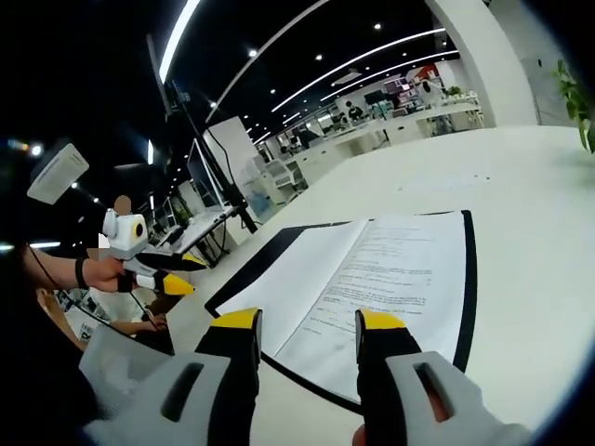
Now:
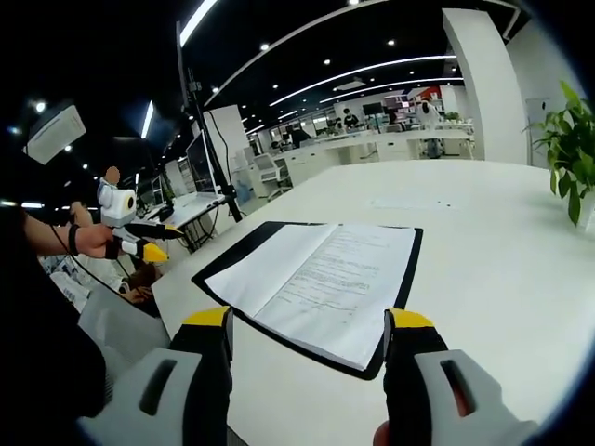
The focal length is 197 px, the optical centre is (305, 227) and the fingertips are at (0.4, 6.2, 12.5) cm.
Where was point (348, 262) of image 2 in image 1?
[390, 269]
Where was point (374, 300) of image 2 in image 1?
[438, 321]
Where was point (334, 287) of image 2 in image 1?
[377, 307]
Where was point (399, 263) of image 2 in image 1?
[455, 260]
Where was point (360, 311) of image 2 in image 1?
[421, 338]
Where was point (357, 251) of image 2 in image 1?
[399, 251]
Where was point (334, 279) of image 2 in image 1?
[376, 295]
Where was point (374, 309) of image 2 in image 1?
[441, 333]
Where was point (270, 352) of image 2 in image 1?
[297, 399]
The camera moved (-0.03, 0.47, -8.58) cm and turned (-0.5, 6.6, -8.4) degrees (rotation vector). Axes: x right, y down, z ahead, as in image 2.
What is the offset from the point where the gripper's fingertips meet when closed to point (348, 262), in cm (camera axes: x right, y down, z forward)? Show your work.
In image 1: (390, 269)
Lens distortion: too large to triangulate
Depth by eye ~ 34.1 cm
Right of the camera ~ 7.6 cm
Down from the camera ~ 6.2 cm
Offset = (right, down, depth) - fingertips = (7.6, 6.2, 34.1) - (0.4, 6.2, 12.5) = (7.2, 0.0, 21.6) cm
If I closed now, would that point be between the fingertips? no
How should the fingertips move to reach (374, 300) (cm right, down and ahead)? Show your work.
In image 1: (438, 321)
Lens distortion: too large to triangulate
Depth by eye ~ 24.7 cm
Right of the camera ~ 9.5 cm
Down from the camera ~ 10.1 cm
Offset = (right, down, depth) - fingertips = (9.5, 10.1, 24.7) - (0.4, 6.2, 12.5) = (9.1, 3.9, 12.2) cm
If I closed now, would that point be between the fingertips? no
